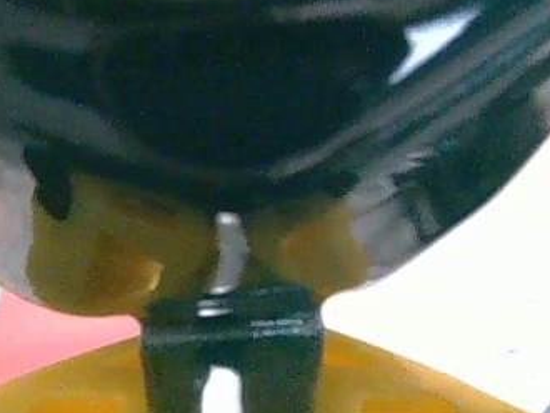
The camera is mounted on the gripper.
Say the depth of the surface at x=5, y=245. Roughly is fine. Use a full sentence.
Relative to the camera, the surface at x=5, y=245 sits at a depth of 6 cm.
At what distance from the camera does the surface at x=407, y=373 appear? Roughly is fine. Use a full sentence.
From the lens, the surface at x=407, y=373 is about 8 cm away.
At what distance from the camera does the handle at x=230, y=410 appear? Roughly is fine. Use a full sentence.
By my estimate, the handle at x=230, y=410 is 6 cm from the camera.
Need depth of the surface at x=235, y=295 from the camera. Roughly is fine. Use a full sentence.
Looking through the camera, the surface at x=235, y=295 is about 6 cm away.
